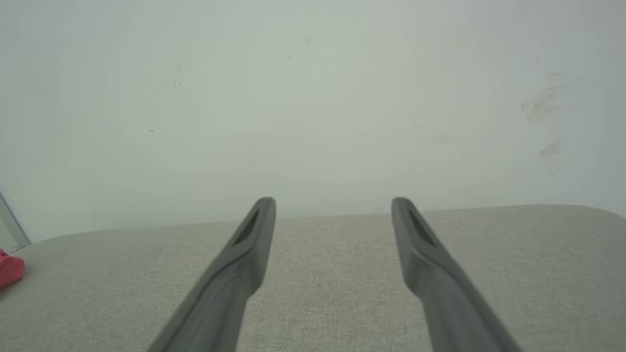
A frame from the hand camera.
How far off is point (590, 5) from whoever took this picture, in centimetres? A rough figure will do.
Looks like 46 cm.
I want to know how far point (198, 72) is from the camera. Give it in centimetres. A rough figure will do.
Estimated at 64 cm.
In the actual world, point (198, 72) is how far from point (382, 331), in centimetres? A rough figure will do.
~61 cm
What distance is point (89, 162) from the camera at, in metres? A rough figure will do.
0.78 m, roughly.
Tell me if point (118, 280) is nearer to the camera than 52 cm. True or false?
true
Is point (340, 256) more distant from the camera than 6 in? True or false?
true
